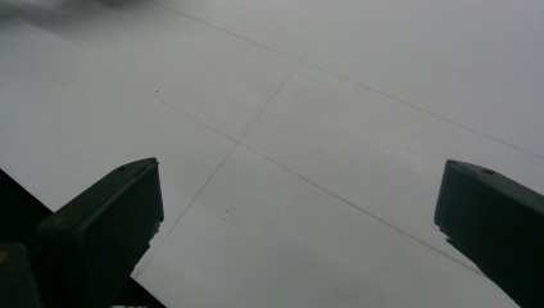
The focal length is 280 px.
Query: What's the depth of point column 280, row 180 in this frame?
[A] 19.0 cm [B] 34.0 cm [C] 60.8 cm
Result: [A] 19.0 cm
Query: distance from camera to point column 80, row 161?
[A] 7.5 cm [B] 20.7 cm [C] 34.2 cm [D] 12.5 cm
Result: [B] 20.7 cm
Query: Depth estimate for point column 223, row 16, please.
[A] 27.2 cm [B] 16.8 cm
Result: [A] 27.2 cm
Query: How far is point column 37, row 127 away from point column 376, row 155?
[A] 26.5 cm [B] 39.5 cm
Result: [A] 26.5 cm
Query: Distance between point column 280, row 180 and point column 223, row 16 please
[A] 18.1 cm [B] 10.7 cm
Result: [A] 18.1 cm
